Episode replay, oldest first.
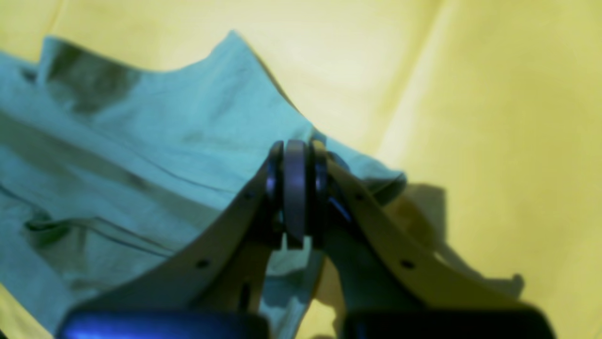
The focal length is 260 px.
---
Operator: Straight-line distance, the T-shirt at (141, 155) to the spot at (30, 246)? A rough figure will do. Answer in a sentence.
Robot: The segment joining the T-shirt at (141, 155) and the spot at (30, 246) has a length of 10 centimeters.
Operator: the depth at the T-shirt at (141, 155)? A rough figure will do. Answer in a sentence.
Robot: From where the picture was taken, the T-shirt at (141, 155) is about 17 centimeters away.
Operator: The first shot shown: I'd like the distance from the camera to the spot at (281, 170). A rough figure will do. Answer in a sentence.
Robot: The distance between the camera and the spot at (281, 170) comes out to 9 centimeters.
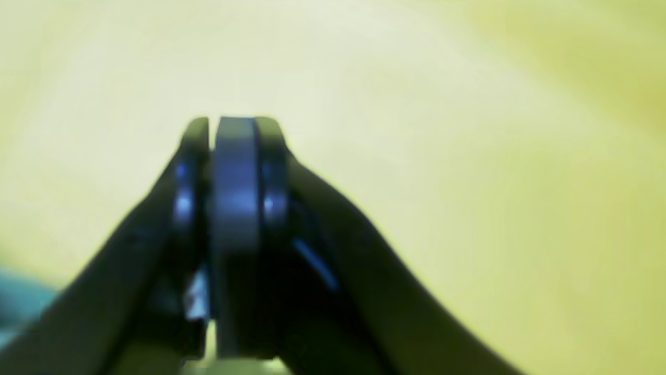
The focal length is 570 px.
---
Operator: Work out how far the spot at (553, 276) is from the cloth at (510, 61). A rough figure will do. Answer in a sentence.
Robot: From the spot at (553, 276) to the cloth at (510, 61) it is 7 centimeters.
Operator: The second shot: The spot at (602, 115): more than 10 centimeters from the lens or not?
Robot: yes
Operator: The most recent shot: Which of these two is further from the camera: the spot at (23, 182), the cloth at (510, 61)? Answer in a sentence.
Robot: Of the spot at (23, 182) and the cloth at (510, 61), the more distant from the viewpoint is the cloth at (510, 61).
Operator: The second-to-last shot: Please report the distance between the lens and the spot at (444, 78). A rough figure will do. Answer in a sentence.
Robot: The spot at (444, 78) has a depth from the camera of 16 centimeters.
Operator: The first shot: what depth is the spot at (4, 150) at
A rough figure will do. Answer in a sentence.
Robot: Relative to the camera, the spot at (4, 150) sits at a depth of 17 centimeters.
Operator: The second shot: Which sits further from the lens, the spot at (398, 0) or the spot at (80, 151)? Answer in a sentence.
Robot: Comparing the spot at (80, 151) with the spot at (398, 0), the object at greater depth is the spot at (398, 0).
